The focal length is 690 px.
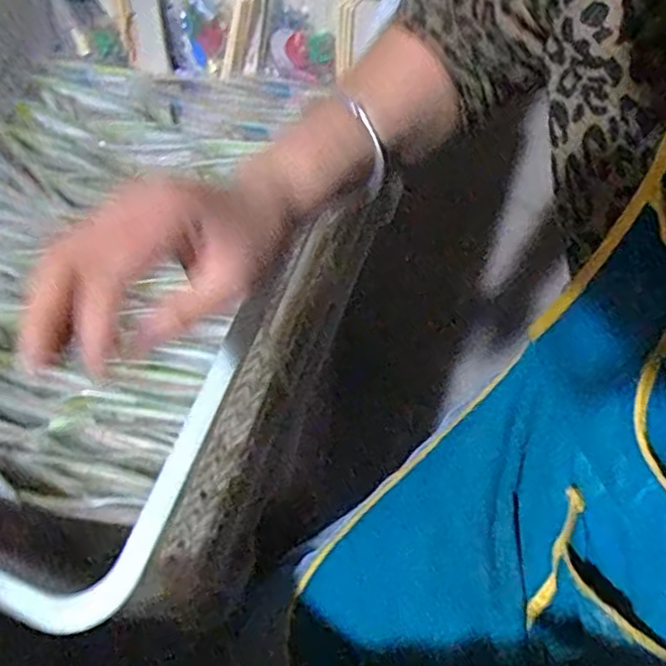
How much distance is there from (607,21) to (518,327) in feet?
2.923

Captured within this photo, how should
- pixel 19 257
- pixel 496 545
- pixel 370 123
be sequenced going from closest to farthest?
pixel 370 123
pixel 496 545
pixel 19 257

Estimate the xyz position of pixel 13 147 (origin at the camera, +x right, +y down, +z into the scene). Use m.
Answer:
(-0.333, -0.194, 0.696)

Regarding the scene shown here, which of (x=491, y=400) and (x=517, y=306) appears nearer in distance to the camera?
(x=491, y=400)

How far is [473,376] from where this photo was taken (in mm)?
1109

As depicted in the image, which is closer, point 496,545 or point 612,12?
point 612,12

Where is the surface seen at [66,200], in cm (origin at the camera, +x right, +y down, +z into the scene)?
(-25.9, -12.8, 65.3)

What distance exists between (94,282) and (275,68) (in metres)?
0.486

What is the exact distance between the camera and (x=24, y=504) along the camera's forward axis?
53.8cm

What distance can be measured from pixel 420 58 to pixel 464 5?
0.124ft

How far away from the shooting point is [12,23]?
2.281 ft

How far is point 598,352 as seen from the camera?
31.5cm

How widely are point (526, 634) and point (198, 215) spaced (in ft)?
1.146

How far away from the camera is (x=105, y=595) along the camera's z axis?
0.414m

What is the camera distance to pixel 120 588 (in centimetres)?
41.7

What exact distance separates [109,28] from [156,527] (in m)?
0.552

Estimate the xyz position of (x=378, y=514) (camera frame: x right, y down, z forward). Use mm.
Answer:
(36, 145, 563)

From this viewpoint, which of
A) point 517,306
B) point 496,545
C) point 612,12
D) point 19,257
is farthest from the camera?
point 517,306

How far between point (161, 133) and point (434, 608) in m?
0.504

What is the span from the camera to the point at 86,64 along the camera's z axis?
0.728 metres

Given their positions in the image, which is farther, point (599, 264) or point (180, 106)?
point (180, 106)

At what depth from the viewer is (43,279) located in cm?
29.6

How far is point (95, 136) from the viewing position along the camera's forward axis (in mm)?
690
